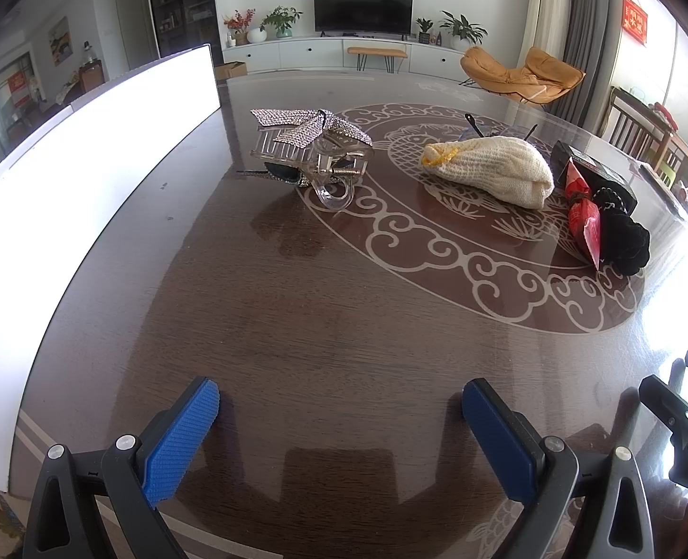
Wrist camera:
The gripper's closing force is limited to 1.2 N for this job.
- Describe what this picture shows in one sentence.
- A gripper with two padded fingers is over a shiny brown patterned table holding a few small items, with a living room behind it.
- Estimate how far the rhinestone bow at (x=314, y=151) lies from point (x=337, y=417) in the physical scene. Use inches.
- around 5.2 inches
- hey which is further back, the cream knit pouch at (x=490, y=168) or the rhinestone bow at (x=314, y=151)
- the cream knit pouch
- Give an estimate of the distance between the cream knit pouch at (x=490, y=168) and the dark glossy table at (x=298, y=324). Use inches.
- around 6.4 inches
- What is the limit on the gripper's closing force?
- 1.2 N
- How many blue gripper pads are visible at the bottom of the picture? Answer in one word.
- Two
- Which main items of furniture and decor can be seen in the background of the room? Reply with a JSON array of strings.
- ["television", "white cabinet", "potted plants", "tan lounge chair", "wooden chair", "curtains"]
